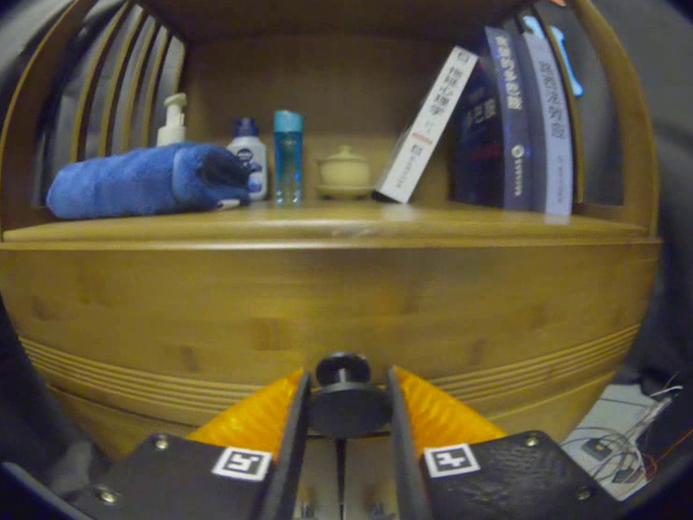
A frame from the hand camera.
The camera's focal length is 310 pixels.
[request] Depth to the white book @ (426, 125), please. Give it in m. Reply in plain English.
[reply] The white book @ (426, 125) appears at a camera distance of 0.309 m.
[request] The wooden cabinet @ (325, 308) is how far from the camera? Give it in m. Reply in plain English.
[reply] From the viewpoint of this photo, the wooden cabinet @ (325, 308) is 0.148 m away.
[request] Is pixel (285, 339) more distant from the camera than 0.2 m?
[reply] No.
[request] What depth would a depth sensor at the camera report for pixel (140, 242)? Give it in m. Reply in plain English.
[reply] The estimated depth of pixel (140, 242) from the camera is 0.131 m.
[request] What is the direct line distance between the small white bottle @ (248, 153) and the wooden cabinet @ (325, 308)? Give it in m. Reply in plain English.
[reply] The Euclidean distance from the small white bottle @ (248, 153) to the wooden cabinet @ (325, 308) measures 0.334 m.
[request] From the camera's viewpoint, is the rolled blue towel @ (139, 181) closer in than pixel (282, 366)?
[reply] No.
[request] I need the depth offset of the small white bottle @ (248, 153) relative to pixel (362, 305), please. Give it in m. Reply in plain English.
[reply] Along the optical axis, the small white bottle @ (248, 153) lies beyond pixel (362, 305) by 0.237 m.
